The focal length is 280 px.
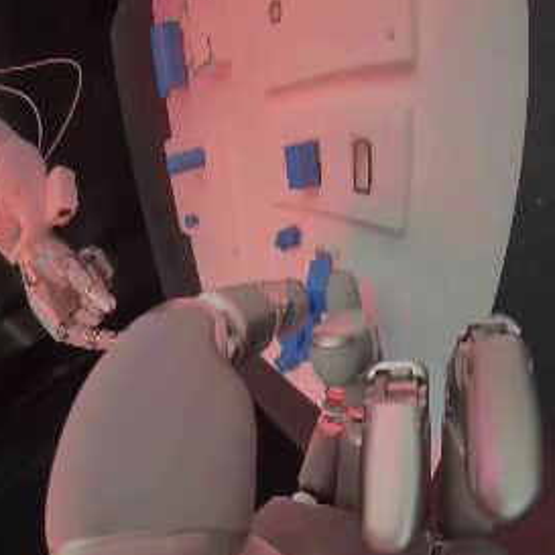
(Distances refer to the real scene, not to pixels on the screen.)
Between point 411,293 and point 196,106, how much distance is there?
9.93 inches

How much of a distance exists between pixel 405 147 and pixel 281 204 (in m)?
0.109

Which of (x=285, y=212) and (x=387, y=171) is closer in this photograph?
(x=387, y=171)

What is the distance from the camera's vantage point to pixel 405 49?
4.15 inches

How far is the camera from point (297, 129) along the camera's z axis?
6.79 inches

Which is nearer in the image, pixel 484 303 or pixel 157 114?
pixel 484 303

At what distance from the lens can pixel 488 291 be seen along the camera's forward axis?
0.110 meters

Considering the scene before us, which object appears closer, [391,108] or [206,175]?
[391,108]

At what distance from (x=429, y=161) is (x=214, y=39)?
0.581 ft

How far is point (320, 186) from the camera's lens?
171 millimetres

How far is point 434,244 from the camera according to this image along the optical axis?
0.422ft

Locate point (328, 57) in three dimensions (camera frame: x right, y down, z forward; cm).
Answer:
(2.7, -9.8, 13.7)

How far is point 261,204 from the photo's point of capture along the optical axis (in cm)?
23.7

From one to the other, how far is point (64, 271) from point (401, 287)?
1.101 ft

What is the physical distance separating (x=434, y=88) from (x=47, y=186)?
379 mm

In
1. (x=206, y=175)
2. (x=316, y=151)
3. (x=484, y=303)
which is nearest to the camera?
(x=484, y=303)

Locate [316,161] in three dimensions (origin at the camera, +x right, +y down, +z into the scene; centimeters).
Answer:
(2.3, -5.7, 16.4)

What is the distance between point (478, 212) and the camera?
0.107m

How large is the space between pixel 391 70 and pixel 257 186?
0.437 ft

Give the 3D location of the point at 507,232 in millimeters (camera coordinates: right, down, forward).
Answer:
(101, -21, 98)

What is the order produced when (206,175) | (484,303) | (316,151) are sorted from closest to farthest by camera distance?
1. (484,303)
2. (316,151)
3. (206,175)

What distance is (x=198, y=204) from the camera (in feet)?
1.069

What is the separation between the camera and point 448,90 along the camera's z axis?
0.335 feet
